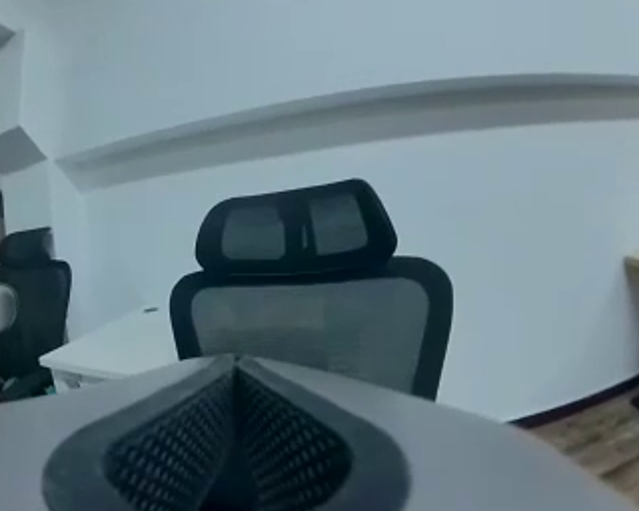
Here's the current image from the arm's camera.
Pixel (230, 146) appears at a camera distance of 101 cm.
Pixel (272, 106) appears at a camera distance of 90 cm.
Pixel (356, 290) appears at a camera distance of 52 cm.
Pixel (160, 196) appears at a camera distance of 104 cm.
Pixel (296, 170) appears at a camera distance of 102 cm.
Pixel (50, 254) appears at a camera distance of 91 cm.
